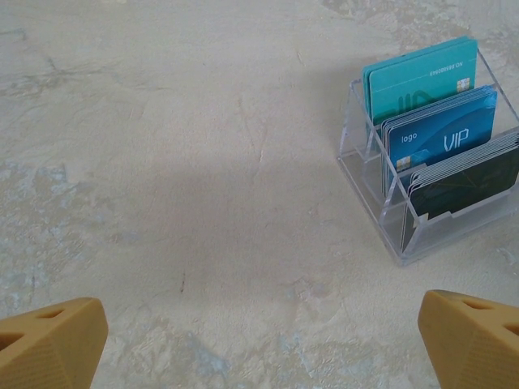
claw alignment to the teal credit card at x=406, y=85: Right 10 cm and up 4 cm.
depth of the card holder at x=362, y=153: 22 cm.
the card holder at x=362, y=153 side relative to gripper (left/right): Right.
